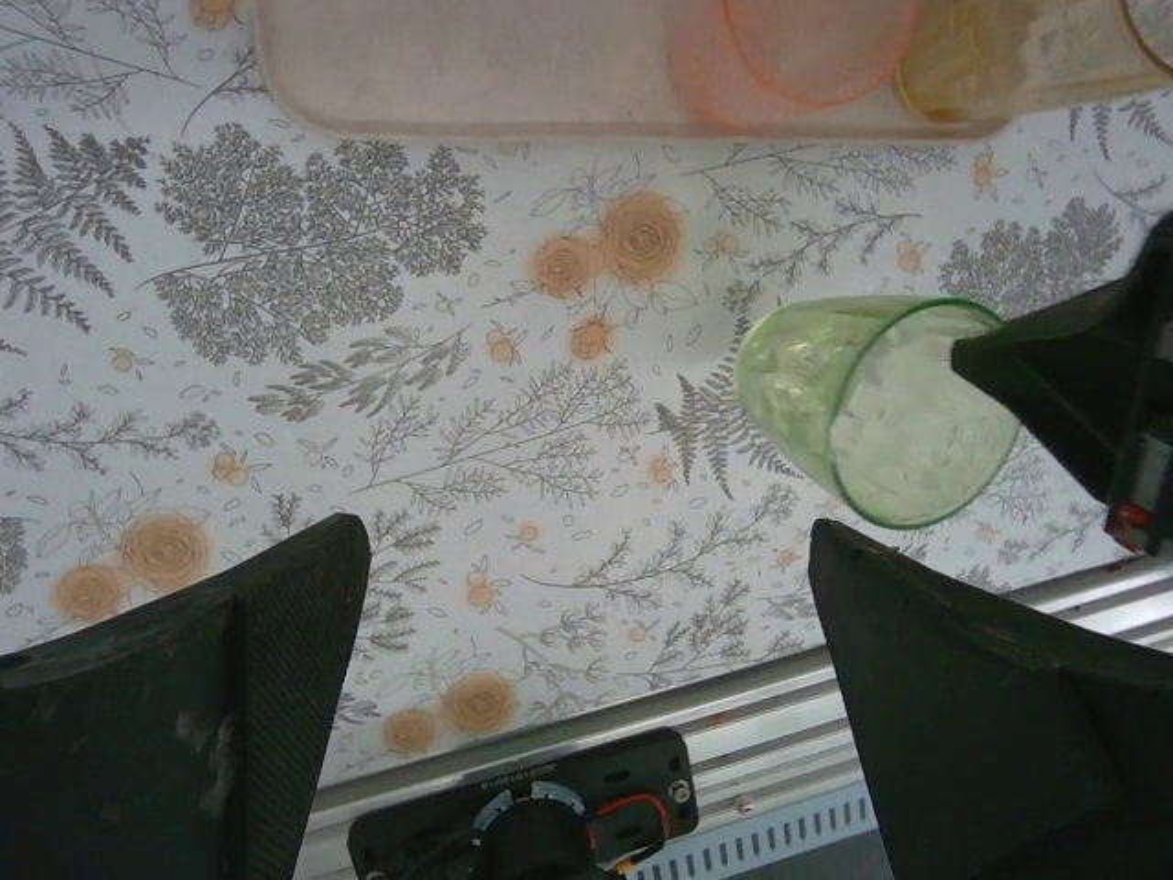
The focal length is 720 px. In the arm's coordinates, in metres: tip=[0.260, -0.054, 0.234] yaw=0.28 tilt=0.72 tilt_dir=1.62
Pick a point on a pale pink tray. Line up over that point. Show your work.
Pale pink tray: pixel (497, 76)
Going straight down, the gripper lands at: (504, 402)
Offset right in the image ≈ 0.001 m
Offset up in the image ≈ 0.154 m
Image right, in the arm's axes = (cos(yaw), sin(yaw)) = (cos(0.28), sin(0.28)) = (0.961, 0.276)
Image up, in the arm's axes = (-sin(yaw), cos(yaw)) = (-0.276, 0.961)
Move = offset right × image right + offset up × image up = 0.001 × (0.961, 0.276) + 0.154 × (-0.276, 0.961) = (-0.042, 0.148) m
Goal = tip + move = (0.260, -0.054) + (-0.042, 0.148) = (0.218, 0.094) m
Length of the move = √((-0.042)² + 0.148²) = 0.154 m
Already lined up (within 0.02 m)? 0.154 ≥ 0.02, so no
